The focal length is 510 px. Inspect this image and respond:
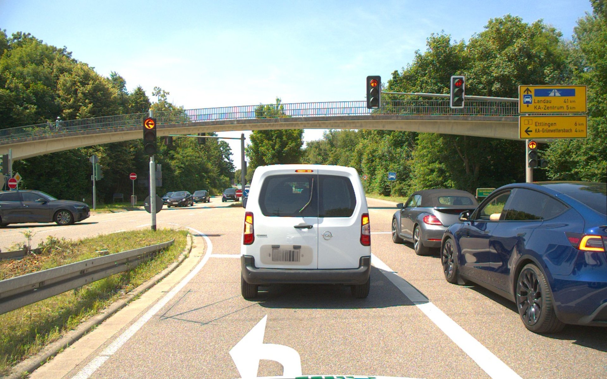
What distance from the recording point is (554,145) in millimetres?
31449

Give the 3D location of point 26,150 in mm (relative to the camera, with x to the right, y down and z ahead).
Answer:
(-24544, -2952, 44438)

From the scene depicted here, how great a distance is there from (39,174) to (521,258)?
51718 mm

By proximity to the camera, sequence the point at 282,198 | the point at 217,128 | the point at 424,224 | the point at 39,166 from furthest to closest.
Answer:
the point at 39,166
the point at 217,128
the point at 424,224
the point at 282,198

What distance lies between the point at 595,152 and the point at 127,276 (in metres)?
29.4

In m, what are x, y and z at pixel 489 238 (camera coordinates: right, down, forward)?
(2.45, 0.67, 6.91)

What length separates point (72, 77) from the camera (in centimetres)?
5842

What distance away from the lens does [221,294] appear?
7.26m

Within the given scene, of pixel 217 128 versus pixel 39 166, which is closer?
pixel 217 128

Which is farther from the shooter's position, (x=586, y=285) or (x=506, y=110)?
(x=506, y=110)

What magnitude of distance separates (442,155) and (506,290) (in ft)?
119

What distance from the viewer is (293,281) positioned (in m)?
6.52

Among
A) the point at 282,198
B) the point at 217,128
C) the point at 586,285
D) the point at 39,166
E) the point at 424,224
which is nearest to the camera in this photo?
the point at 586,285

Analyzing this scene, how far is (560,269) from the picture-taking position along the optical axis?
5.09 metres

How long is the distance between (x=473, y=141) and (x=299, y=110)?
560 inches

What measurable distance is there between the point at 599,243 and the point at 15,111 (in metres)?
55.6

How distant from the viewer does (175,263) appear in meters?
9.87

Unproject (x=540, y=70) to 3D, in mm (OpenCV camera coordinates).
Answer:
(17117, -8161, 37659)

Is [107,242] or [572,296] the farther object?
[107,242]

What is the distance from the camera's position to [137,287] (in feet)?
24.9

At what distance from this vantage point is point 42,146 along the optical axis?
144 feet

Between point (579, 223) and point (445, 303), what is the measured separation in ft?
7.18

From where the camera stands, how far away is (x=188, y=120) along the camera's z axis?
39.5 meters
